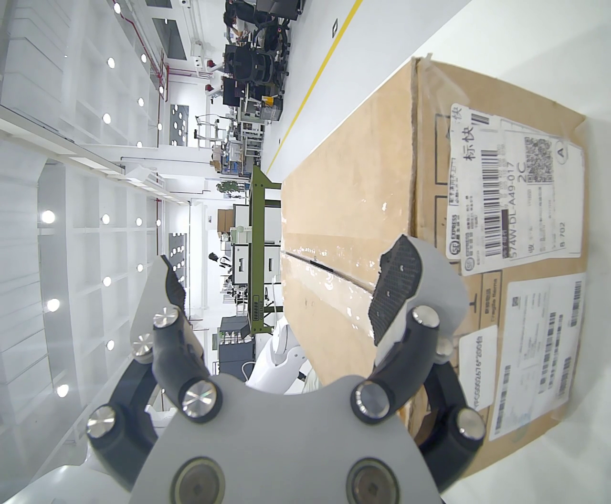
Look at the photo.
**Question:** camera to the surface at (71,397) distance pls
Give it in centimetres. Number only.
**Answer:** 361.6

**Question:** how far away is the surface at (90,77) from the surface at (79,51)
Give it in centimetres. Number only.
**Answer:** 46.8

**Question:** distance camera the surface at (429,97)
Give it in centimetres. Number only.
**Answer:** 9.8

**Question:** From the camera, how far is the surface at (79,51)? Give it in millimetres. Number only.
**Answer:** 3350

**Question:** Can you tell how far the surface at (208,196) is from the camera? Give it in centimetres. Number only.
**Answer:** 602.7

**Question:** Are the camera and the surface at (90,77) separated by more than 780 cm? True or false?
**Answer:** False.

